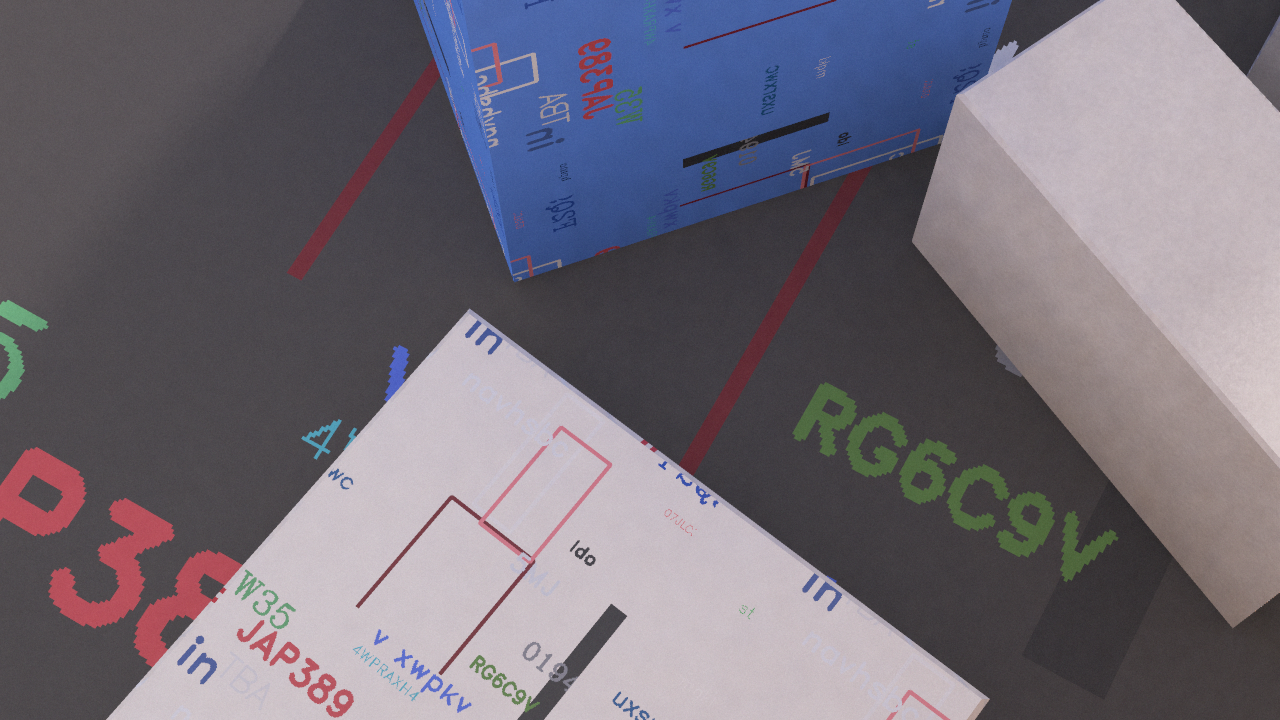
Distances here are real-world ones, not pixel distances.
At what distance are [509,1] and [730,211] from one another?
0.081 meters

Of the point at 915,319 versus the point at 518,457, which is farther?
the point at 915,319

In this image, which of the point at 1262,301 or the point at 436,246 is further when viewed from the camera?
the point at 436,246

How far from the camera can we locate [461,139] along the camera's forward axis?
290 mm

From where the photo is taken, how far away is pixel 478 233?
284mm

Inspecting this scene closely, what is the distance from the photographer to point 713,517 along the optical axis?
9.51 inches

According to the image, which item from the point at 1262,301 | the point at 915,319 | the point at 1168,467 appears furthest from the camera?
the point at 915,319

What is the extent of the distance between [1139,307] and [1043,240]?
0.018 m

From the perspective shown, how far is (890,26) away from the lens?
247 millimetres

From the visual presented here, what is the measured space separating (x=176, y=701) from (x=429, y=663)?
0.031 metres

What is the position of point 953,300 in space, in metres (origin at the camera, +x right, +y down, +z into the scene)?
(0.046, -0.009, 0.280)

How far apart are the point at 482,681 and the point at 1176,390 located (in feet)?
0.304

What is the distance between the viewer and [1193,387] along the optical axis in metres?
0.230

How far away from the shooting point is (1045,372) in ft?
0.876

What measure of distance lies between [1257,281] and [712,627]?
0.079 meters

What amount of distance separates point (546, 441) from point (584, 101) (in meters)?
0.044

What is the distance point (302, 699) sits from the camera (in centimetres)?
23.4

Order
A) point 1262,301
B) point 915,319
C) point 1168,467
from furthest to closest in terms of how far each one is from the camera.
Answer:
point 915,319, point 1168,467, point 1262,301

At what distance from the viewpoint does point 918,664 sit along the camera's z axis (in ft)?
0.770

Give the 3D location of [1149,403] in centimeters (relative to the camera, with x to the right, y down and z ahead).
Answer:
(6.5, 0.6, 24.3)

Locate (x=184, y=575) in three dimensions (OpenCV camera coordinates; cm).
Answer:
(-6.4, 3.0, 26.7)

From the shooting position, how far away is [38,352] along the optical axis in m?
0.278
